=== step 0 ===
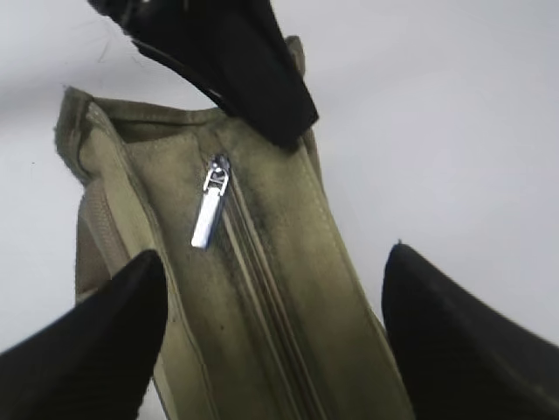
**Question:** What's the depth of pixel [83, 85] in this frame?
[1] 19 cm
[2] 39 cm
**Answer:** 2

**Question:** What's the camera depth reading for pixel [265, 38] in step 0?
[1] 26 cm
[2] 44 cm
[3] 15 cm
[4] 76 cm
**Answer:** 3

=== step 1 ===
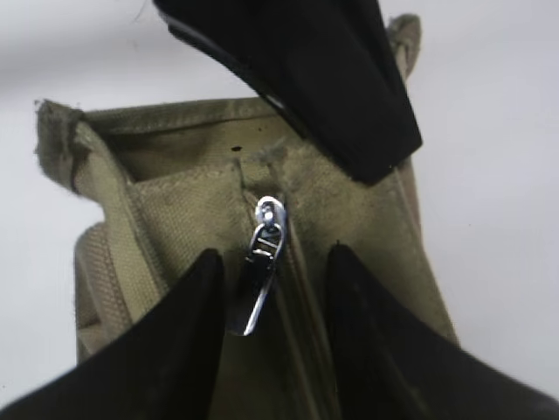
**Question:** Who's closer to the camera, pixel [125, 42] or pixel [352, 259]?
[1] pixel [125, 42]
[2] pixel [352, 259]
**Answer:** 2

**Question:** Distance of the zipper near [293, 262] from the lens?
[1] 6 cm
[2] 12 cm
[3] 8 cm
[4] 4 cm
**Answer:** 2

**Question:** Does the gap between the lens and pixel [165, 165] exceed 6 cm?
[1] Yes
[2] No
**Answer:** 1

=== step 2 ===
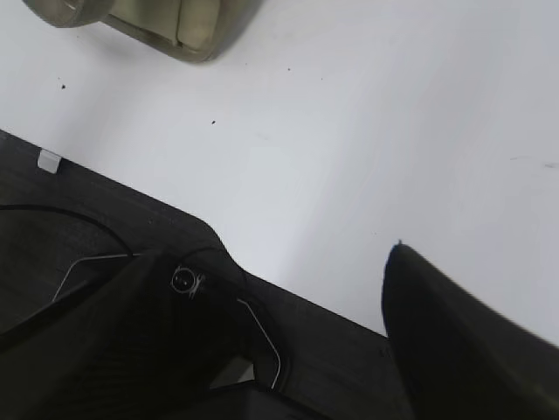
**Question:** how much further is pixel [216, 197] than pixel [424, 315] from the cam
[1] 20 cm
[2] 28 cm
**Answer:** 2

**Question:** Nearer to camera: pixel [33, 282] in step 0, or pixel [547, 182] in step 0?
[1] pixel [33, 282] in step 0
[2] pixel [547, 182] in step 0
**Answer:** 1

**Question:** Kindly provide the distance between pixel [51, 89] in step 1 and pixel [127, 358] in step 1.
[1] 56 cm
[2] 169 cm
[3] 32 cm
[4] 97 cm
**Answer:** 3

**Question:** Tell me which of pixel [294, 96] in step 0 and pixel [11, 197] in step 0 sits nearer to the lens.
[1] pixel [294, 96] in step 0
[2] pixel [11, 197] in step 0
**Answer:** 1

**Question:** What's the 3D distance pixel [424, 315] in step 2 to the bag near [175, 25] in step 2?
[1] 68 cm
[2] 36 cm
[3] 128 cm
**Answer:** 2

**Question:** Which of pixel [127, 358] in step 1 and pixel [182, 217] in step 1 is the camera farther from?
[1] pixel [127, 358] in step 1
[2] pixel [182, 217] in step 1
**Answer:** 2

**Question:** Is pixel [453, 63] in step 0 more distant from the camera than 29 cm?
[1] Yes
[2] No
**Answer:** 1

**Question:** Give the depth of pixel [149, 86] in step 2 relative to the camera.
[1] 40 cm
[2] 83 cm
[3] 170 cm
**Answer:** 1

